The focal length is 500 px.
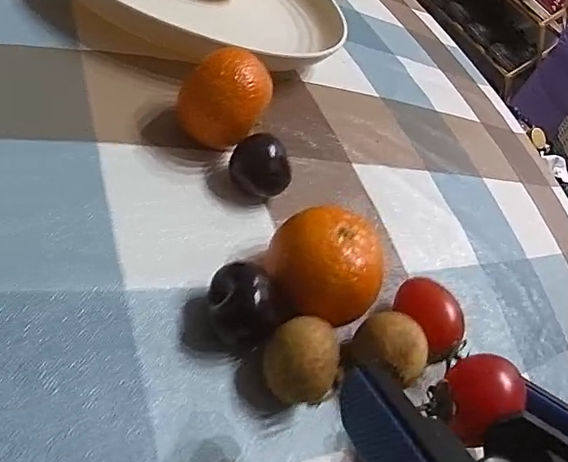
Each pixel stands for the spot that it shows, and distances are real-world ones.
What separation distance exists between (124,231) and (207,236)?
31 millimetres

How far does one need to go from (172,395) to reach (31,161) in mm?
97

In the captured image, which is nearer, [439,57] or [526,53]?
[439,57]

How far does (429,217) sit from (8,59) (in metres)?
0.227

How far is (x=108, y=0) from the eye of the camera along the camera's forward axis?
8.06 inches

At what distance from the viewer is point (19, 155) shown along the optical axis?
162 mm

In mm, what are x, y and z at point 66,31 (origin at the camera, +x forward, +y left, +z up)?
(218, 103, 101)

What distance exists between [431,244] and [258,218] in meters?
0.104

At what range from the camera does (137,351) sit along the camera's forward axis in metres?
0.143

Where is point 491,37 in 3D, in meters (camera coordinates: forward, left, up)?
(1.564, -0.768, 0.641)

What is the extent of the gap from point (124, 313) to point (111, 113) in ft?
0.306

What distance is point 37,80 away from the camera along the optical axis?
189 millimetres

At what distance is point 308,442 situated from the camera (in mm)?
154

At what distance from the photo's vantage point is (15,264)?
0.138m

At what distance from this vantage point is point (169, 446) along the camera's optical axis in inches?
5.17

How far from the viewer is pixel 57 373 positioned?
0.413 ft

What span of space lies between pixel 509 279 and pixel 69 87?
0.260 metres

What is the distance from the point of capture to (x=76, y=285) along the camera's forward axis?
0.474ft

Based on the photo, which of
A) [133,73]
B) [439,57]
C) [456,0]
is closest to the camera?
[133,73]

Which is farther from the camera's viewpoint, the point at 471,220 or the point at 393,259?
the point at 471,220

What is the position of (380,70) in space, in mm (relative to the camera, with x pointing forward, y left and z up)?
(360, -77, 117)

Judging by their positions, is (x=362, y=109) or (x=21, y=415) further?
(x=362, y=109)

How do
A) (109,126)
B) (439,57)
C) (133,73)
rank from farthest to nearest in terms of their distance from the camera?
(439,57)
(133,73)
(109,126)
